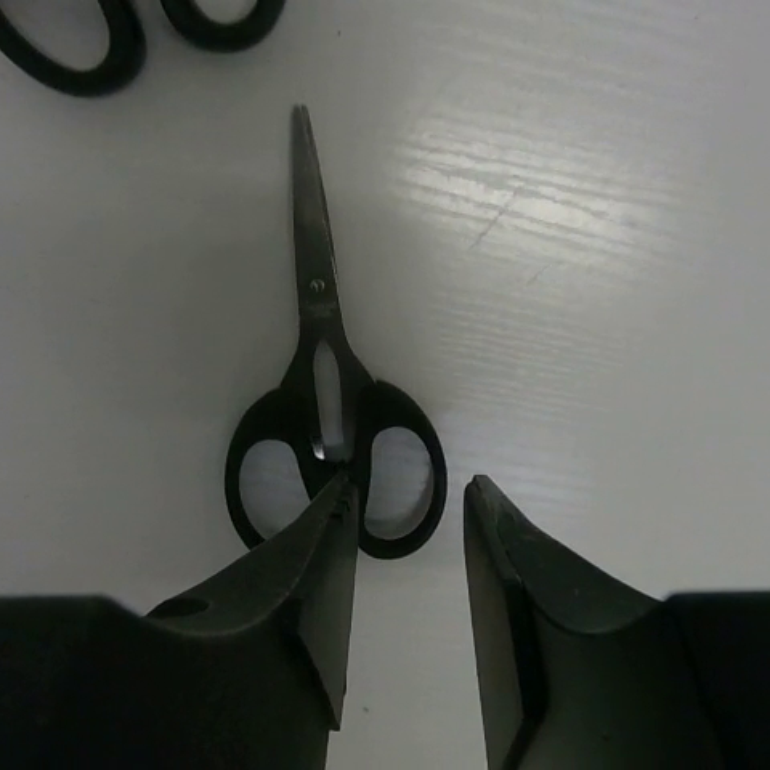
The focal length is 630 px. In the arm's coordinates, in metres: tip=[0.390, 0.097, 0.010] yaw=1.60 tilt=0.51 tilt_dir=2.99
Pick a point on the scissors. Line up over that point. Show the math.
Scissors: pixel (376, 405)
Going straight down, the gripper lands at: (401, 445)
Error right in the image ~ -0.007 m
Error up in the image ~ 0.014 m
Image right, in the arm's axes = (cos(yaw), sin(yaw)) = (cos(1.60), sin(1.60)) = (-0.029, 1.000)
Image up, in the arm's axes = (-sin(yaw), cos(yaw)) = (-1.000, -0.029)
Move = error right * image right + error up * image up = -0.007 * (-0.029, 1.000) + 0.014 * (-1.000, -0.029) = (-0.014, -0.007) m
New position = tip + move = (0.390, 0.097) + (-0.014, -0.007) = (0.376, 0.090) m
Distance to move = sqrt((-0.014)**2 + (-0.007)**2) = 0.016 m
Lined up before the move (within 0.02 m)? 0.016 < 0.02, so yes
